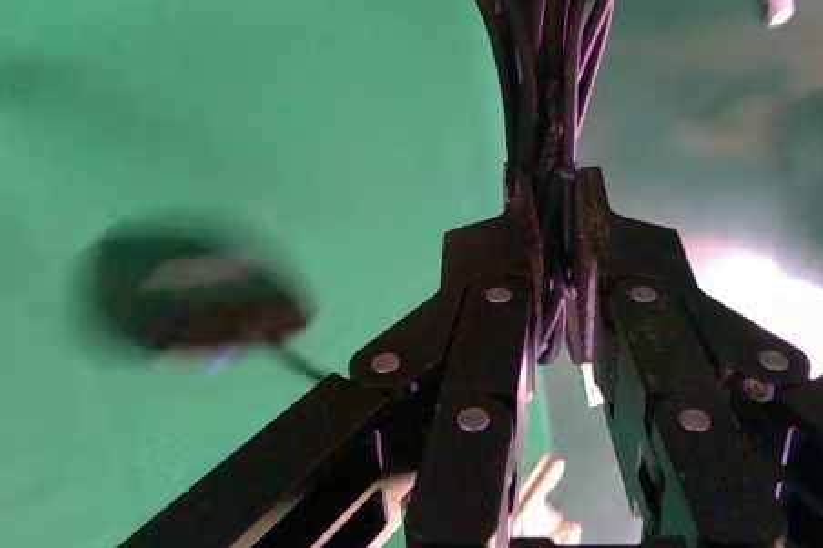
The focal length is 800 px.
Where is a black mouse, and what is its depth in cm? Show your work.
Location: (195, 290)
Opposite edges: (83, 273), (311, 308)
Apparent span = √((311 - 83)² + (308 - 273)²) = 231 px
Actual span ≈ 11.1 cm
Distance from the camera = focal length · actual span / apparent span = 800 · 11.1 / 231 = 38.4 cm
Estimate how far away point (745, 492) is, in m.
0.077
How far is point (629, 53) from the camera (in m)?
0.524
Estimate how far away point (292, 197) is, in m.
0.411
